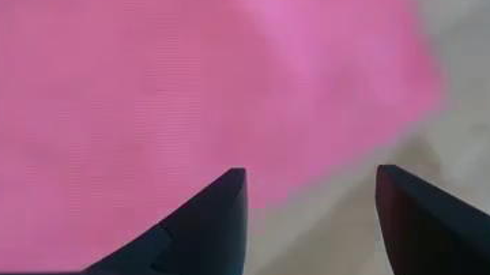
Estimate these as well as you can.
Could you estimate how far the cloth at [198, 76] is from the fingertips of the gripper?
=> approximately 17.8 centimetres
